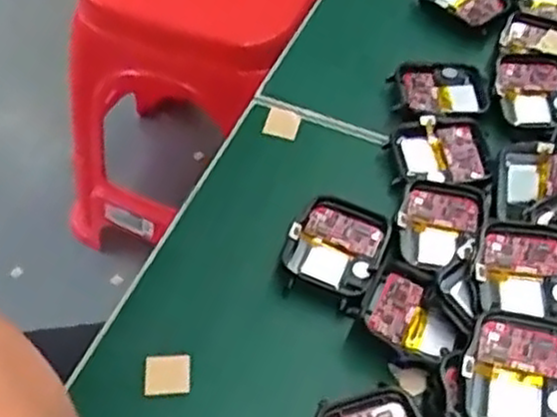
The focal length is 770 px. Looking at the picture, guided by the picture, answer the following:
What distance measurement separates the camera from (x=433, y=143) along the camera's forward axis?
345 millimetres

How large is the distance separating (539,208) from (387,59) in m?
0.152

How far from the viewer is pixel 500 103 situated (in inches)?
14.04

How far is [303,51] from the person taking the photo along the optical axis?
470 mm

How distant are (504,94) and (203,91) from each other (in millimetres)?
576

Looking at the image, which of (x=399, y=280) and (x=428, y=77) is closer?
(x=399, y=280)

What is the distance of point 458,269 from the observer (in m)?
0.286

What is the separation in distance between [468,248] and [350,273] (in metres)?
0.046

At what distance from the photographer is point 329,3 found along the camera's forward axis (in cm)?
46.2

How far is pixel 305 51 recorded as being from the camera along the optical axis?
1.545ft

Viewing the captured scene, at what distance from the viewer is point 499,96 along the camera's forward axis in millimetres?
359

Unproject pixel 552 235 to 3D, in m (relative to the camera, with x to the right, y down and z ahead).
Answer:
(0.104, 0.010, 0.286)

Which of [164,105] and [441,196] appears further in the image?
[164,105]

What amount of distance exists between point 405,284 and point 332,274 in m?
0.029

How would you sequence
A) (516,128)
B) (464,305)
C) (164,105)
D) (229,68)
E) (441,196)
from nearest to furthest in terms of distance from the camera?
(464,305)
(441,196)
(516,128)
(229,68)
(164,105)

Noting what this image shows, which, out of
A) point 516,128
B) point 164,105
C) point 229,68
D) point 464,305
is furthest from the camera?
point 164,105

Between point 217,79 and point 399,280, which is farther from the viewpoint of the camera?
point 217,79

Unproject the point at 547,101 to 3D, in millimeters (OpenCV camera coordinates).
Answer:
(129, -52, 365)

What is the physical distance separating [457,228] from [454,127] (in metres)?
0.054

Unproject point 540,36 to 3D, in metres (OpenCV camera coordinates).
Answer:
(0.135, -0.089, 0.393)

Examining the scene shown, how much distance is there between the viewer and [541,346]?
25.5 cm

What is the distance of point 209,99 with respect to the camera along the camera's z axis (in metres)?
0.905

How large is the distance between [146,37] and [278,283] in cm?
62.1
